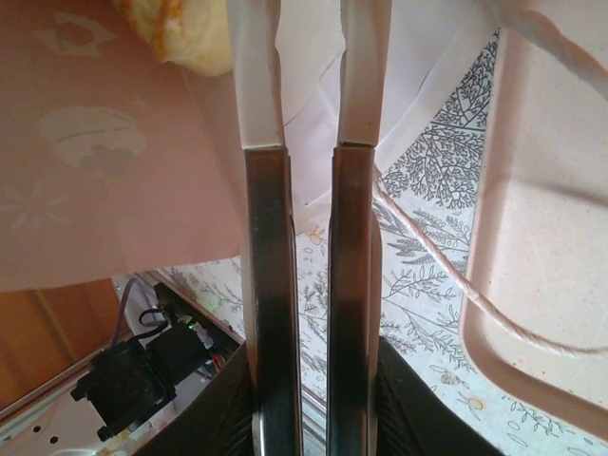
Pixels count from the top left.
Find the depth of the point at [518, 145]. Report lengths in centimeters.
14.9

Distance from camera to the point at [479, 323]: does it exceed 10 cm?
Yep.

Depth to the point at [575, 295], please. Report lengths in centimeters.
15.9

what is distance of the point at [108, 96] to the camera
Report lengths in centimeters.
16.5

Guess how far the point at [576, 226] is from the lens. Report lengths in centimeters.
14.7

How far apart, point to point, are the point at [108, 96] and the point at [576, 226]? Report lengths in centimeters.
20.7

